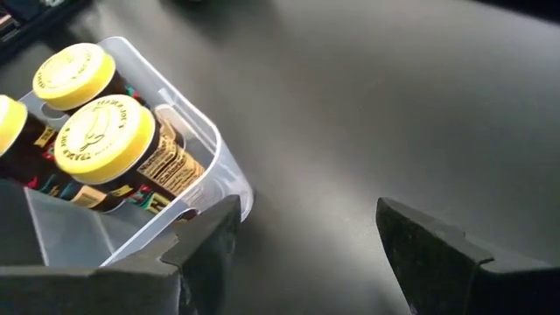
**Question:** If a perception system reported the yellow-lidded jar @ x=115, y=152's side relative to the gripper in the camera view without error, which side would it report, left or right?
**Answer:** Left.

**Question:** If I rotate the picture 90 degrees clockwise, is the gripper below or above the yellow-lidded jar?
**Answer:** Below.

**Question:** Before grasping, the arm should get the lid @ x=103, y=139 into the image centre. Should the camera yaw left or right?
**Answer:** Left.

